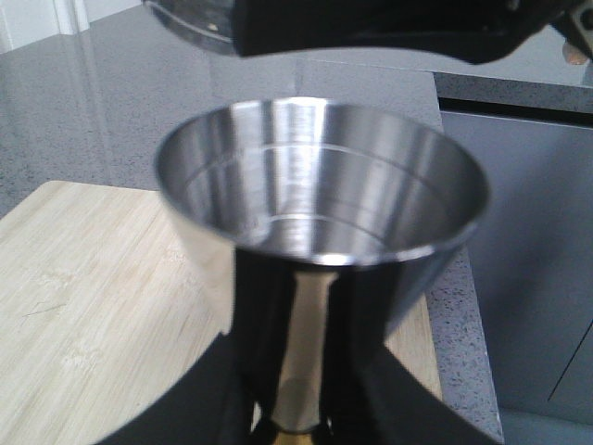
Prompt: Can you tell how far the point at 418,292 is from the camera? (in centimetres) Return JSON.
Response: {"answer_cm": 7.0}

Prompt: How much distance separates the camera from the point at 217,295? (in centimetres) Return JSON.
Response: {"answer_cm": 6.6}

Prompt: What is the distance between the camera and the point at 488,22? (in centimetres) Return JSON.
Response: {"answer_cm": 11.2}

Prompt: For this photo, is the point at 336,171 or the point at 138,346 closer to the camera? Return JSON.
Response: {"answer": "point at 336,171"}

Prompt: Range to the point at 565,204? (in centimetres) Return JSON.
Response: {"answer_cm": 77.0}

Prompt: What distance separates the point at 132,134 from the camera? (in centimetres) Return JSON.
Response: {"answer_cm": 46.8}

